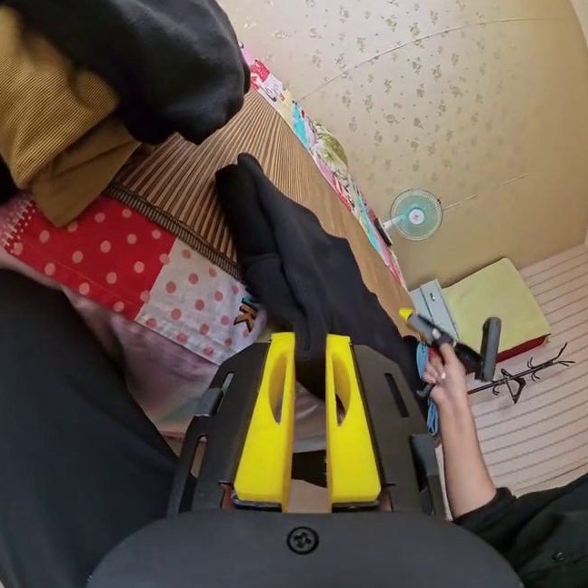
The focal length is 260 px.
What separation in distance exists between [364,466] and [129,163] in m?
0.28

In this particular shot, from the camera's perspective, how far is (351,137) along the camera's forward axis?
161.6cm

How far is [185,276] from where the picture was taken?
0.704 feet

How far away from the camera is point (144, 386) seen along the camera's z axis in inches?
10.04

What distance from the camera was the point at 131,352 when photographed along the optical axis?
0.692 feet

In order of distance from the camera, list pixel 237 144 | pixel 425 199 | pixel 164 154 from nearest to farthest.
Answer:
pixel 164 154
pixel 237 144
pixel 425 199

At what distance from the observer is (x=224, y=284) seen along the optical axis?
24.6 cm

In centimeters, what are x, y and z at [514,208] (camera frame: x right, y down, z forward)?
(205.4, -92.6, 184.7)

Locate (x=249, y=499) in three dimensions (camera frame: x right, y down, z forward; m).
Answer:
(-0.013, 0.053, 0.053)

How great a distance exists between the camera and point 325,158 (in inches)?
52.24

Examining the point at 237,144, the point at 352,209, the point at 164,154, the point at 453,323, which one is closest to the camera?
the point at 164,154

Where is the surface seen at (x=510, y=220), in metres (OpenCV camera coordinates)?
(2.082, -0.831, 1.949)

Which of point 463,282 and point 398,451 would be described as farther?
point 463,282

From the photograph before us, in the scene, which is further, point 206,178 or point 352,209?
point 352,209

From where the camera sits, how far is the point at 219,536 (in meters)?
0.04

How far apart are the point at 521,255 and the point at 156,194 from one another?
340.2 cm

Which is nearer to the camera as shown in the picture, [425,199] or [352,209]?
[352,209]

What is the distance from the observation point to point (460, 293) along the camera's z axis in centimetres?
242.1

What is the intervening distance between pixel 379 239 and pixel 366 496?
174.3cm

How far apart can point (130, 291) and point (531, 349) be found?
10.204 ft

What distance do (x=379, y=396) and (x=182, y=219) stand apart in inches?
8.84

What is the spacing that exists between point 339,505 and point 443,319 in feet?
8.77

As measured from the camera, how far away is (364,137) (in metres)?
1.61
